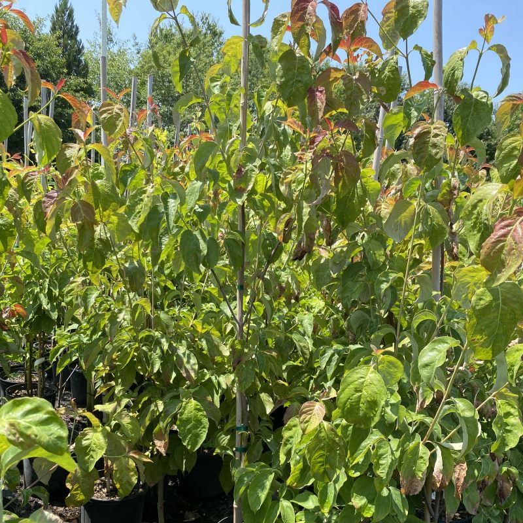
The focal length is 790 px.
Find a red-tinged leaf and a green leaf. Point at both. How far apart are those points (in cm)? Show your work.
Red-tinged leaf: pixel (29, 74), depth: about 137.5 cm
Green leaf: pixel (482, 213), depth: about 124.3 cm
Difference in the image plane: about 79.4 cm
Depth difference = 137.5 - 124.3 = 13.2 cm
Total distance = sqrt(difference in the image plane^2 + depth difference^2) = sqrt(79.4^2 + 13.2^2) = 80.5 cm
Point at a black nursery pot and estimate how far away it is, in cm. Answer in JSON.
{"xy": [53, 479], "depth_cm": 224.1}
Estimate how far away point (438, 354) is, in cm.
131.7
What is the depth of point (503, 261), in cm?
116.4
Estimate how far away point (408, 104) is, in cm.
139.3
